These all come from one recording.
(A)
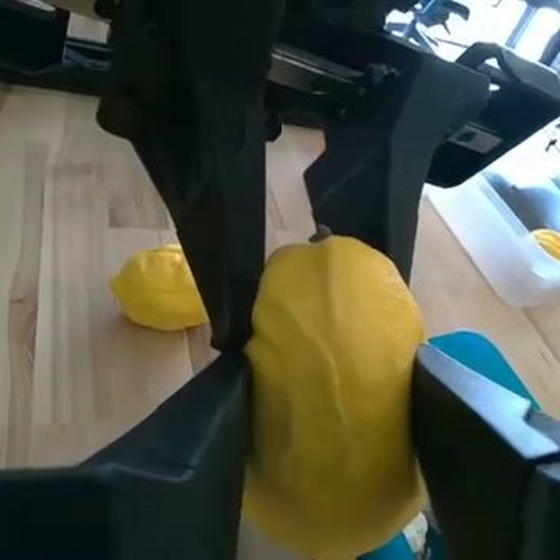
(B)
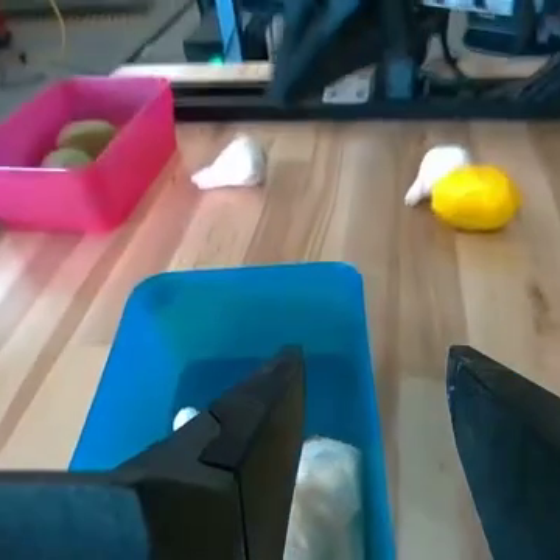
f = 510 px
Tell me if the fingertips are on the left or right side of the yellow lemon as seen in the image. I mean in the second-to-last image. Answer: right
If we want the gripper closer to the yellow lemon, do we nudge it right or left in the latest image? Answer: right
